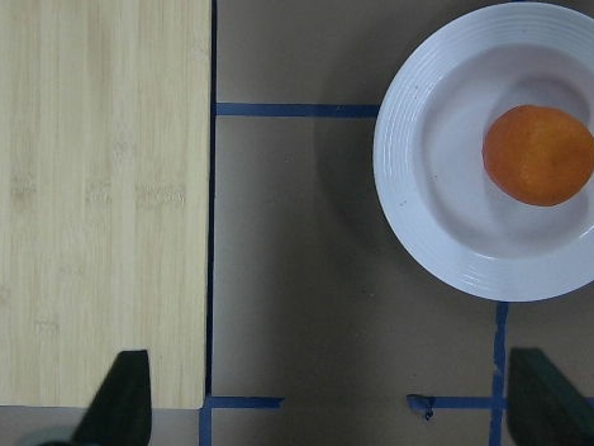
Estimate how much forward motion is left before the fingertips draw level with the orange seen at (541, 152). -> To be level with the orange seen at (541, 152), the gripper must still advance 24.1cm.
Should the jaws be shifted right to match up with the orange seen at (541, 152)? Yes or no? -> yes
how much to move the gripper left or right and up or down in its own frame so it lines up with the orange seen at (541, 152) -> In gripper coordinates, pointing the fingers straight at the orange seen at (541, 152) calls for a shift of 16.3cm right and 3.2cm up.
